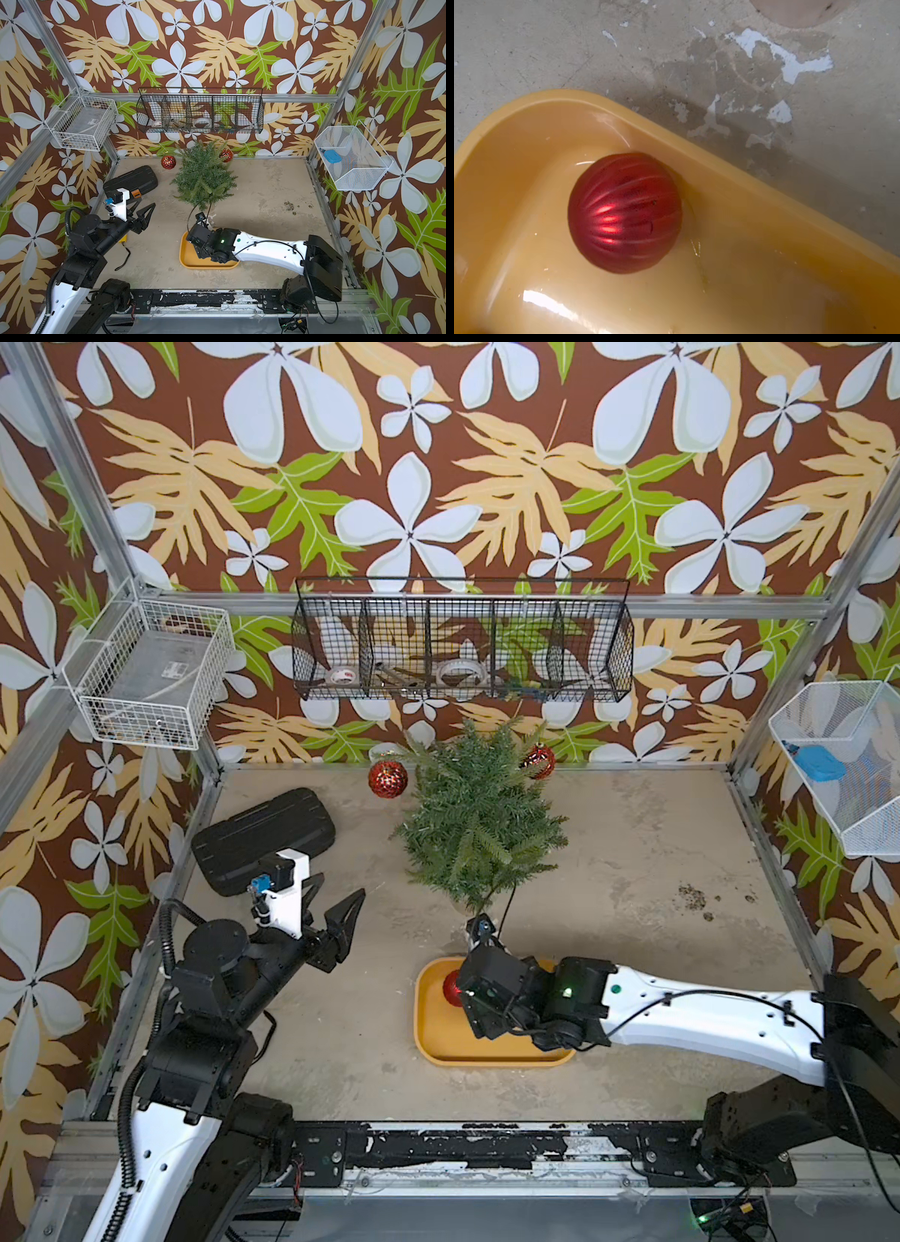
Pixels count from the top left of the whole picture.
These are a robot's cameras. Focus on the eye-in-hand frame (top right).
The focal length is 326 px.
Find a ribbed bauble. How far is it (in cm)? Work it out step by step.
Pixel: (624, 213)
Endpoints: (567, 220), (682, 207)
Span in the image = √((682 - 567)² + (220 - 207)²) = 116 px
Physical span ≈ 5.5 cm
Distance = focal length · physical span / span in the image = 326 · 5.5 / 116 = 15.5 cm
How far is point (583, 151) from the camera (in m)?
0.183
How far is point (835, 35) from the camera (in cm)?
21.3
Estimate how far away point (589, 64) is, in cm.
21.0
